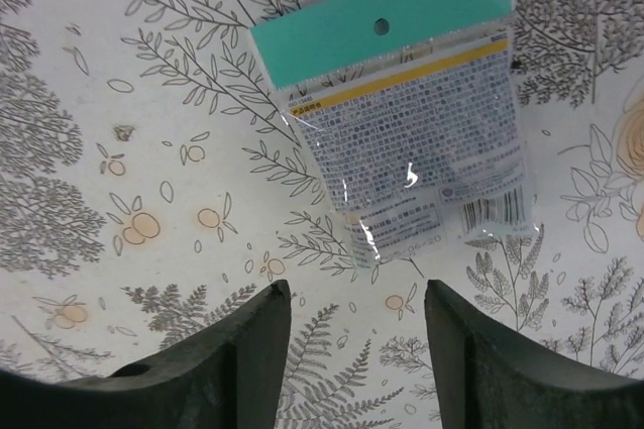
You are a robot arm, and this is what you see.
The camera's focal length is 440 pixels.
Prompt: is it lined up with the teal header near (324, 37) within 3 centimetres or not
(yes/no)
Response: No.

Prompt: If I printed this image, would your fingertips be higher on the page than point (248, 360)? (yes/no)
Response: Yes.

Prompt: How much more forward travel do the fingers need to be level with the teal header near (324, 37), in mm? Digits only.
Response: 46

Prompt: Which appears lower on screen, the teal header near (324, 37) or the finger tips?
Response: The finger tips.

